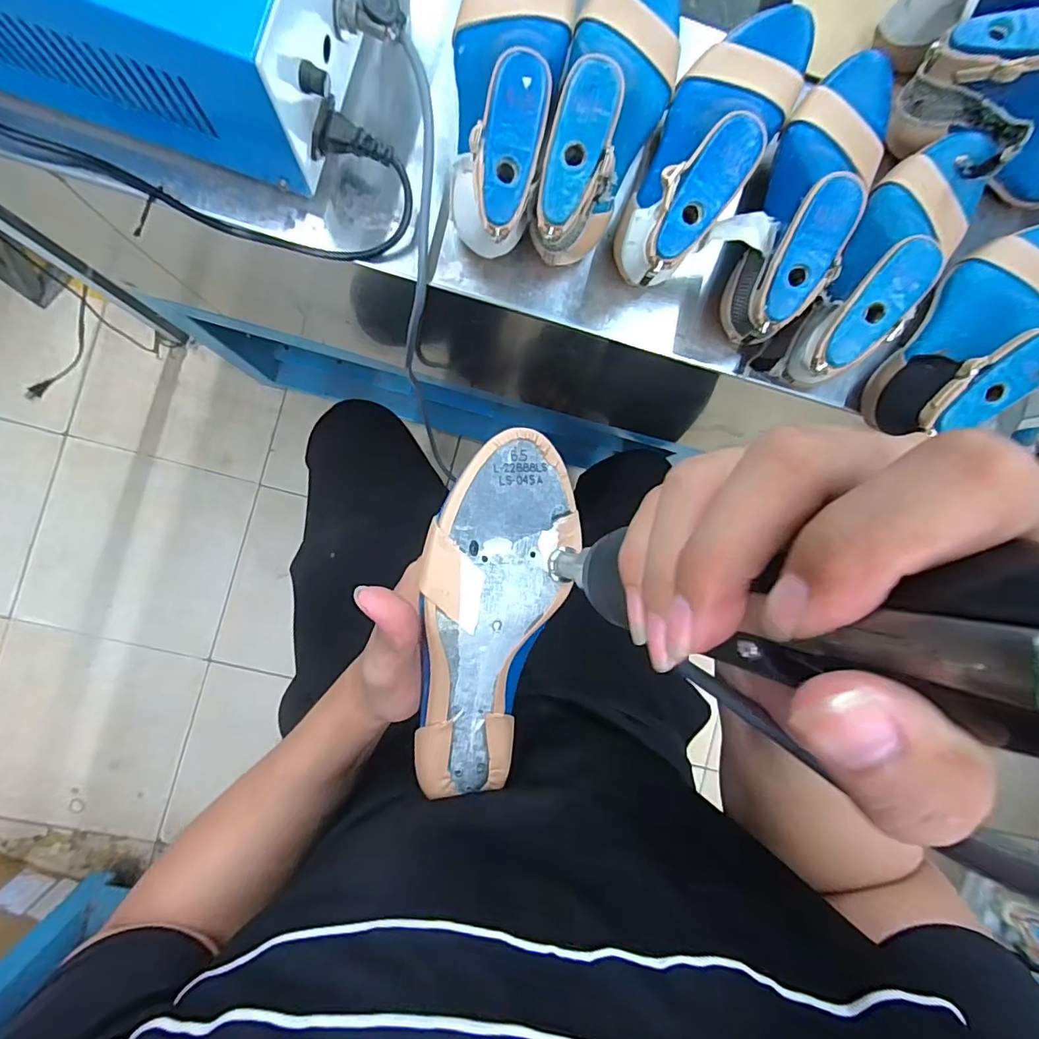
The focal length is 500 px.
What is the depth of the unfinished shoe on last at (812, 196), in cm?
40.7
